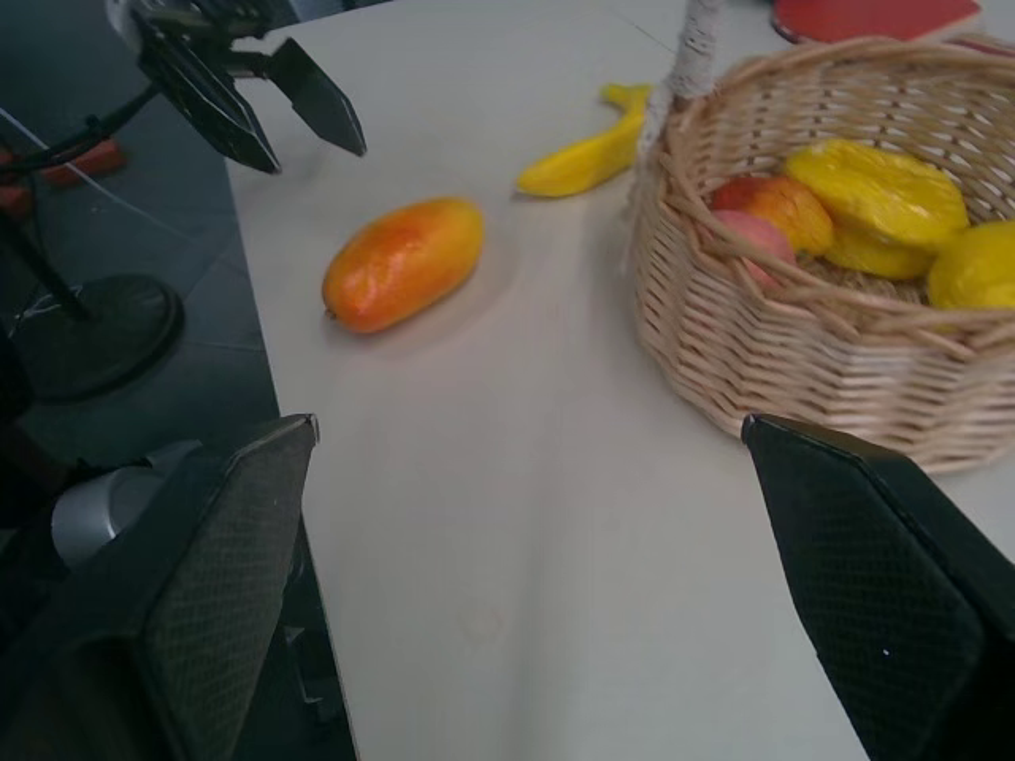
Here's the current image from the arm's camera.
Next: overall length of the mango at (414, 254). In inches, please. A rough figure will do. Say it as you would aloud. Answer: Four inches.
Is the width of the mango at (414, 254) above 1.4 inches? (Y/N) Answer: Y.
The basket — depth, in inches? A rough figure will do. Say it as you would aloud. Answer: Nine inches.
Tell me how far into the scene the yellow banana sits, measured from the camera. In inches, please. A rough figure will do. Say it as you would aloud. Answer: Sixteen inches.
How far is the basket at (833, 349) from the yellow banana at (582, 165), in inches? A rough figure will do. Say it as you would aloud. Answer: Nine inches.
